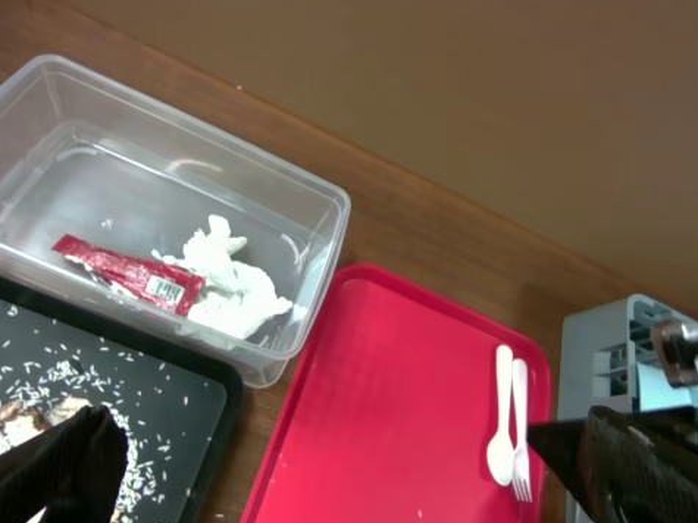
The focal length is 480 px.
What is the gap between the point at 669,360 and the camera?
306mm

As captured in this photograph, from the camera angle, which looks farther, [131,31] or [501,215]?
[501,215]

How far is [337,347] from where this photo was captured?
1.687 feet

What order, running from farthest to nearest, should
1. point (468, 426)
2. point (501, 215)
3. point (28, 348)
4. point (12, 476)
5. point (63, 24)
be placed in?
point (501, 215) > point (63, 24) > point (468, 426) > point (28, 348) > point (12, 476)

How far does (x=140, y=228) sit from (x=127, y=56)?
238 mm

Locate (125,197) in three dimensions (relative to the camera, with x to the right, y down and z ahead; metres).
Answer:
(-0.235, -0.067, 0.502)

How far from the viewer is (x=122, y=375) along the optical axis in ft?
1.42

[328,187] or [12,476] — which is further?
[328,187]

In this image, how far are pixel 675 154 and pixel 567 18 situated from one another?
21.6 cm

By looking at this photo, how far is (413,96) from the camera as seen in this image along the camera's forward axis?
1.842 ft

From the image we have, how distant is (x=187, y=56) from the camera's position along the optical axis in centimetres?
59.8

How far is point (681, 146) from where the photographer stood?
524mm

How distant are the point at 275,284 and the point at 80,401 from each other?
210 millimetres

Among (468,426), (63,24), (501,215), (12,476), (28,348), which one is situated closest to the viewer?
(12,476)

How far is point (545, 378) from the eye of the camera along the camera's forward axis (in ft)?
1.89

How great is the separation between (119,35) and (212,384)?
1.457 feet

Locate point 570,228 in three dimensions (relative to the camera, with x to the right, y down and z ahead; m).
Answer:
(0.316, -0.047, 0.672)

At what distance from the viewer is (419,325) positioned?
55.8cm

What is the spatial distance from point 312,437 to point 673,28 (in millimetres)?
511

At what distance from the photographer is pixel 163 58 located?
0.59 metres

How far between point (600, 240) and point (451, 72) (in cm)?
33.9

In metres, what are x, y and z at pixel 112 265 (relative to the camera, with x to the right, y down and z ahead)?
(-0.218, 0.003, 0.439)
